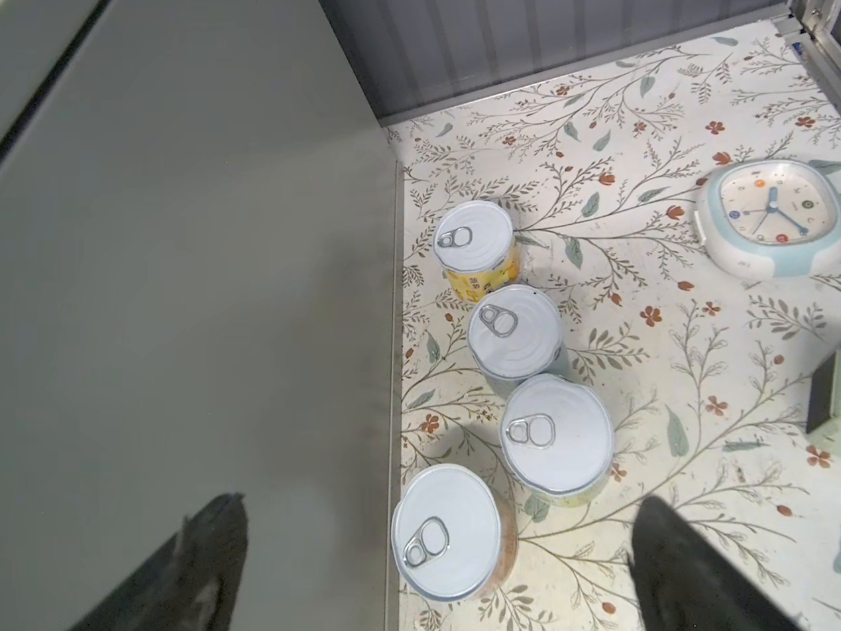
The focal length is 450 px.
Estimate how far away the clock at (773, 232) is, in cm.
38.9
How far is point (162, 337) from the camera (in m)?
0.176
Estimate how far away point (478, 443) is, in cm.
37.3
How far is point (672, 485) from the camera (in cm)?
31.7
